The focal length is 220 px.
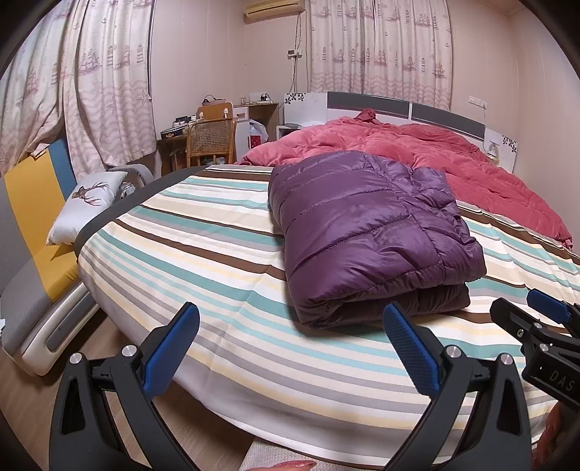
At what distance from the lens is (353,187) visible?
279mm

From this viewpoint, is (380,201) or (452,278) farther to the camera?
(380,201)

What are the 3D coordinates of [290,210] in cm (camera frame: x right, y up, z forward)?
(0.1, 4.4, 30.8)

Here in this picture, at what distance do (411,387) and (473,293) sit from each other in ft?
0.617

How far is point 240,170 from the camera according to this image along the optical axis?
644 mm

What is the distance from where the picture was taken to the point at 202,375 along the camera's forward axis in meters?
0.183

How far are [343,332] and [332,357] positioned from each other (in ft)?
0.107

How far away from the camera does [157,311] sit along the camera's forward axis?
0.239 m

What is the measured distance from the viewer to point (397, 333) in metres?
0.088

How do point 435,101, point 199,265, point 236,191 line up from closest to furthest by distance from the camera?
point 199,265 → point 236,191 → point 435,101

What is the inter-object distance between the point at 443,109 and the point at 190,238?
8.756 ft

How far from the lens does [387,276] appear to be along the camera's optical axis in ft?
0.602

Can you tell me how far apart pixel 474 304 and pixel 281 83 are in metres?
2.859

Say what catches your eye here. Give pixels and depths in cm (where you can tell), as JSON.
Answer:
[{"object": "curtains", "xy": [91, 83]}, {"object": "wicker chair", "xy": [210, 141], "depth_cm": 135.3}, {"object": "red quilt", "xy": [453, 156], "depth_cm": 94.2}, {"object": "purple jacket", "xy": [370, 232], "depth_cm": 21.6}, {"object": "headboard", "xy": [406, 105], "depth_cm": 178.3}, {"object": "striped sheet", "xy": [203, 261], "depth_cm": 31.9}]

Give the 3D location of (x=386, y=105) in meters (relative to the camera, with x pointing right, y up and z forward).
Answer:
(1.033, 1.457, 1.873)

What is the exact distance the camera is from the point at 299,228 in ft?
0.876

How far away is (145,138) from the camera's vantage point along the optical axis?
1307 millimetres

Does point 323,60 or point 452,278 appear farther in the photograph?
point 323,60
